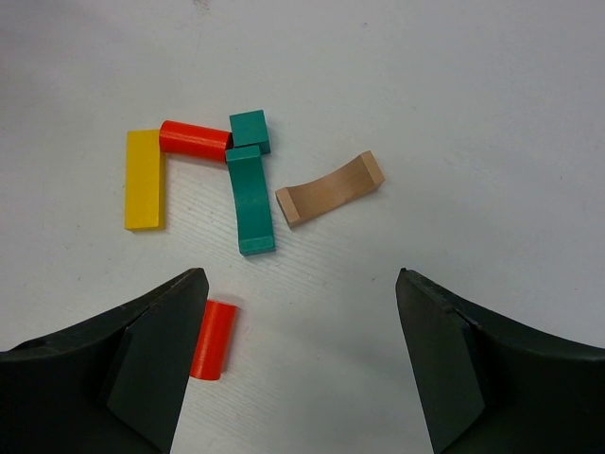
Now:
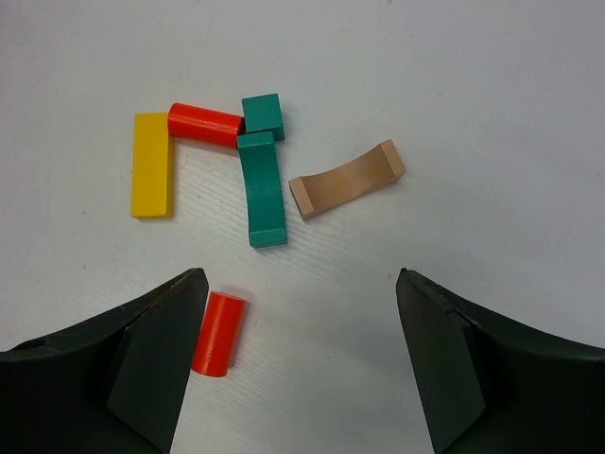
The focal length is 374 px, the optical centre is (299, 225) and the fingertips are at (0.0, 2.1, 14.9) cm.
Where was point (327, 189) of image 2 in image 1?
[312, 198]
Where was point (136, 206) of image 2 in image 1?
[129, 219]
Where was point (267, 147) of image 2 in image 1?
[254, 160]
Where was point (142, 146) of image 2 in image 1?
[134, 161]
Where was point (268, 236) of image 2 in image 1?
[257, 244]
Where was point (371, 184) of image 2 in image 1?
[353, 193]
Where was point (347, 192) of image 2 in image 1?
[330, 201]
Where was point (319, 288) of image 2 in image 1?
[308, 293]
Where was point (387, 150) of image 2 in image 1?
[366, 161]
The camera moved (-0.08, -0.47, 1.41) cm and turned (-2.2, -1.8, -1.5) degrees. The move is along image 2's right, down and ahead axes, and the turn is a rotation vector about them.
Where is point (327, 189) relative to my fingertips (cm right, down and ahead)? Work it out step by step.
Same point in image 1: (312, 198)
Lens distortion: small
Corrected for the turn = (312, 198) rotated by (2.2, 1.8, 1.5) degrees = (325, 184)
Shift in y = 184 - 189 = -5 px, too small to triangulate
Depth by eye ≈ 25.6 cm
Right of the camera = (x - centre x) × depth / focal length = (327 - 299) × 25.6 / 374 = 1.9 cm
Down from the camera = (y - centre y) × depth / focal length = (189 - 225) × 25.6 / 374 = -2.5 cm
From the fingertips = (right, down, depth) - fingertips = (1.9, -2.5, 25.6) - (0.0, 2.1, 14.9) = (1.9, -4.6, 10.7) cm
Between the fingers? no
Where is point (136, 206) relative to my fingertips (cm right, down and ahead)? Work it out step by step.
Same point in image 1: (129, 219)
Lens distortion: small
Corrected for the turn = (129, 219) rotated by (2.2, 1.8, 1.5) degrees = (143, 201)
Shift in x = 143 - 136 = 7 px, too small to triangulate
Depth by eye ≈ 25.4 cm
Right of the camera = (x - centre x) × depth / focal length = (136 - 299) × 25.4 / 374 = -11.1 cm
Down from the camera = (y - centre y) × depth / focal length = (206 - 225) × 25.4 / 374 = -1.3 cm
From the fingertips = (right, down, depth) - fingertips = (-11.1, -1.3, 25.4) - (0.0, 2.1, 14.9) = (-11.1, -3.4, 10.5) cm
Between the fingers? no
